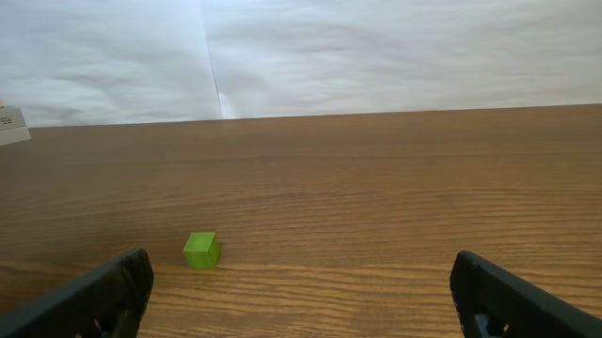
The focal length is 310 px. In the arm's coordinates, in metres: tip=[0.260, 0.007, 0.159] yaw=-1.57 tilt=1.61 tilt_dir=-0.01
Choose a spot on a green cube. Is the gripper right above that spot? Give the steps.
Green cube: at (200, 249)
Spot straight below the gripper: below the picture
Offset right in the picture: about -0.122 m
Offset up in the picture: about 0.146 m
Picture right, in the arm's axes = (cos(yaw), sin(yaw)) = (cos(-1.57), sin(-1.57)) = (0.001, -1.000)
Picture up, in the arm's axes = (-sin(yaw), cos(yaw)) = (1.000, 0.001)
Move = offset right * picture right + offset up * picture up = -0.122 * (0.001, -1.000) + 0.146 * (1.000, 0.001) = (0.146, 0.122) m
Goal = tip + move = (0.260, 0.007) + (0.146, 0.122) = (0.406, 0.129) m
Length of the move = sqrt(0.146^2 + 0.122^2) = 0.190 m
Lined up (within 0.02 m)? 0.190 >= 0.02, so no
